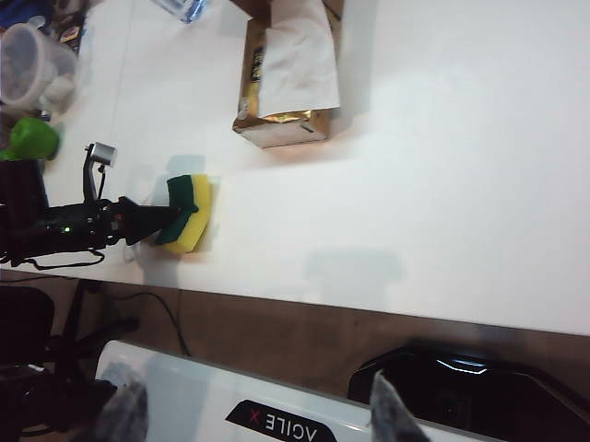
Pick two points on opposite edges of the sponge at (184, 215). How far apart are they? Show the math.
True size ≈ 10.3 cm
Edges: (178, 252), (192, 175)
Apparent size = √((192 - 178)² + (252 - 175)²) = 78 px
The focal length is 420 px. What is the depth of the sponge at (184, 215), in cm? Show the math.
Distance = focal length · true size / apparent size = 420 · 10.3 / 78 = 55.5 cm
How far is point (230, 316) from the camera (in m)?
1.538
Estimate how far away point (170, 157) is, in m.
0.619
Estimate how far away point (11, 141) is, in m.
0.823
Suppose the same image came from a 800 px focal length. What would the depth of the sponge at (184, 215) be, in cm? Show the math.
Distance = focal length · true size / apparent size = 800 · 10.3 / 78 = 105.6 cm
